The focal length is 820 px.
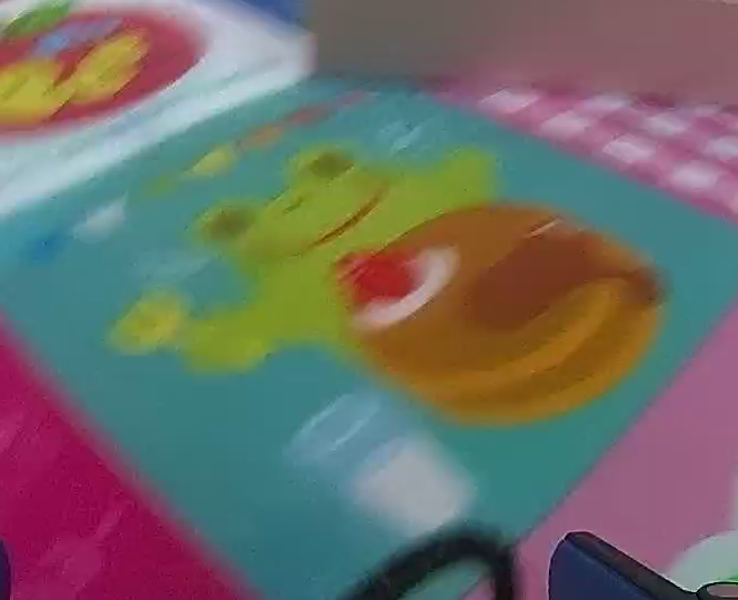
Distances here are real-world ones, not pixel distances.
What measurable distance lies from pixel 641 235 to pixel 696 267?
21 mm

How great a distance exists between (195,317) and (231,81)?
14.5 cm

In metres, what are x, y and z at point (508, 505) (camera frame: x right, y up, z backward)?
(0.032, -0.045, -0.178)

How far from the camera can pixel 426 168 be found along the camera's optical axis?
278 mm

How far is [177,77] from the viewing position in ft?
1.103

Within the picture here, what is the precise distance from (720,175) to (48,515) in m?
0.246

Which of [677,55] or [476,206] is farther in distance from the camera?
[677,55]

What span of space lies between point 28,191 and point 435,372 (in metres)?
0.161

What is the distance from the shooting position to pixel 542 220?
0.837 feet

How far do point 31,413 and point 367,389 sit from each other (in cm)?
8.6

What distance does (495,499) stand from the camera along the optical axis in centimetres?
18.0

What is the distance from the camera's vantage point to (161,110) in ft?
1.025

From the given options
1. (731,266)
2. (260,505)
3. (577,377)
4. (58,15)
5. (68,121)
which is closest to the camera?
(260,505)

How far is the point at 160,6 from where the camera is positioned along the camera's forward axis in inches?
15.63

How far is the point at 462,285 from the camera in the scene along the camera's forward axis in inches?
9.22

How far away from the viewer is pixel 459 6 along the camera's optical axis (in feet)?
1.003

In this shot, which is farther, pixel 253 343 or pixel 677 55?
pixel 677 55

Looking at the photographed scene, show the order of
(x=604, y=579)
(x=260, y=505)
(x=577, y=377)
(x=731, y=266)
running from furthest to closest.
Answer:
(x=731, y=266), (x=577, y=377), (x=260, y=505), (x=604, y=579)

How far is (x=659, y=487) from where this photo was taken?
7.20 inches

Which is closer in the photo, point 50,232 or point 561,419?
point 561,419

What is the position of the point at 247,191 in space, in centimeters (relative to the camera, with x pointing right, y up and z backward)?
(-4.0, 3.6, -26.9)

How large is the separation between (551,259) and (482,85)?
0.372 feet

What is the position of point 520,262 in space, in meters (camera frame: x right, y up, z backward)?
(0.045, 0.011, -0.241)
